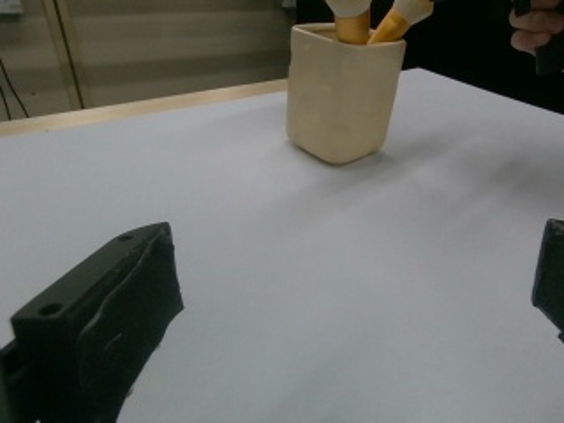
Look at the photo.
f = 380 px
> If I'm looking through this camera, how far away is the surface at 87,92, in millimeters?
1426mm
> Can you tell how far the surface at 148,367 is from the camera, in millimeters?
184mm
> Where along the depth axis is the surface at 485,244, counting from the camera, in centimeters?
27.0cm
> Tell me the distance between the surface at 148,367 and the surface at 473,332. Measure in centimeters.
17.0cm
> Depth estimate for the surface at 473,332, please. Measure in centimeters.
20.5cm
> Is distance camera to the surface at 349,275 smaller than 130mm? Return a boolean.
false
